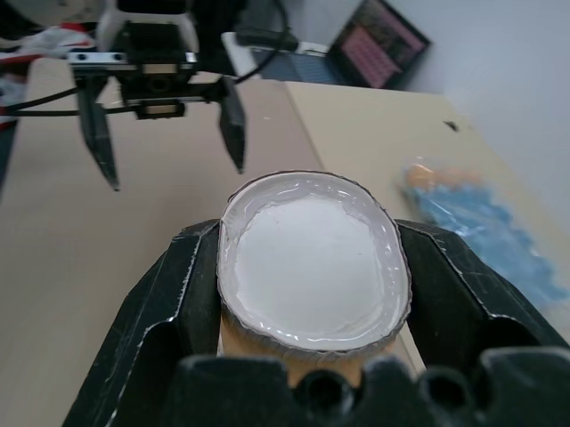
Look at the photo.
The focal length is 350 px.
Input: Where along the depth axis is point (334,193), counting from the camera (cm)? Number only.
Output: 10.6
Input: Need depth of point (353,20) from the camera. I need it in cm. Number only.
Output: 104.9
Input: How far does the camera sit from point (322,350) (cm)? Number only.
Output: 7.2
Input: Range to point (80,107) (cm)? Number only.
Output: 20.4
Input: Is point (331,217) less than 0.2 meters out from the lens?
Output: yes
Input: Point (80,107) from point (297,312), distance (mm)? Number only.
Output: 192
